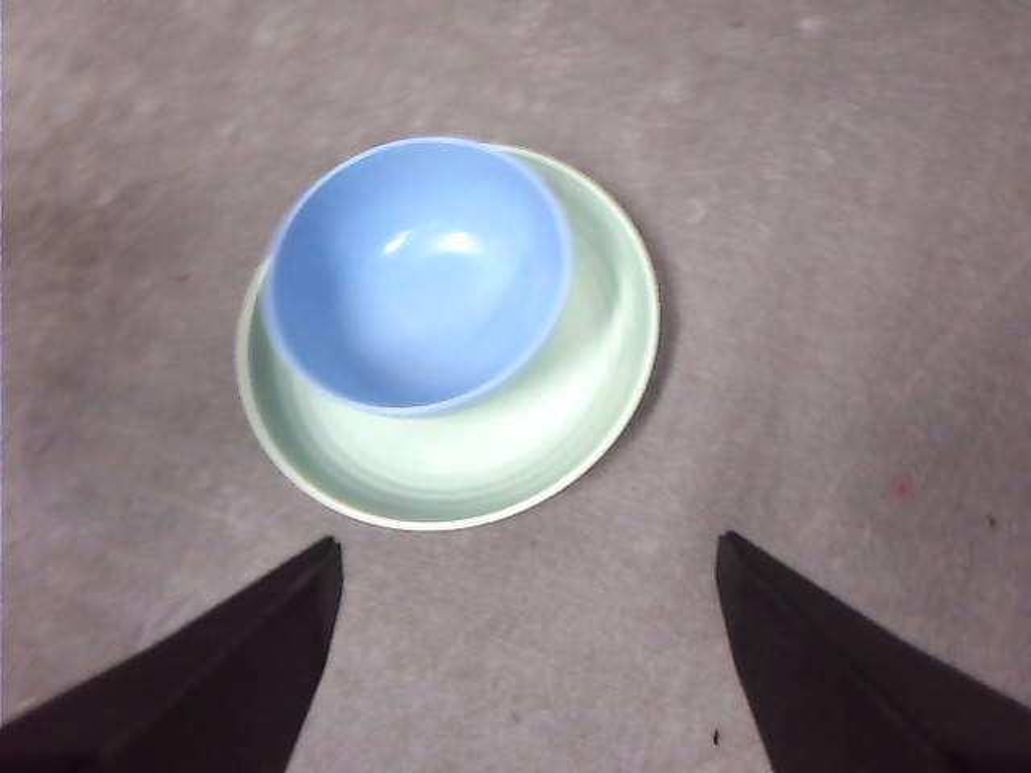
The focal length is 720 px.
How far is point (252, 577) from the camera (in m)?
0.34
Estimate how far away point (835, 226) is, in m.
0.37
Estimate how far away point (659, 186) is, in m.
0.39
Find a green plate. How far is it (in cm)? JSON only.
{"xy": [471, 466], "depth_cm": 34.5}
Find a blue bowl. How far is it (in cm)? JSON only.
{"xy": [421, 264], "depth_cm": 38.8}
